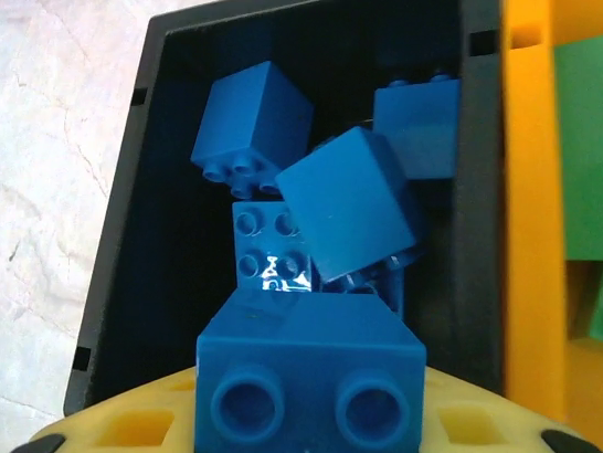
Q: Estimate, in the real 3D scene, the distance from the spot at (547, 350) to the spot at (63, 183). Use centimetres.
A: 28 centimeters
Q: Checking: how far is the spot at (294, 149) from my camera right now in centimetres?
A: Roughly 17 centimeters.
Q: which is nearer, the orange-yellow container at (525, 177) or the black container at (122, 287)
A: The orange-yellow container is in front.
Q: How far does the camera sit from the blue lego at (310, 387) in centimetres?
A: Its depth is about 6 centimeters.
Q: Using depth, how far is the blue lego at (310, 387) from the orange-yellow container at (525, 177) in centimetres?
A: Around 7 centimeters.
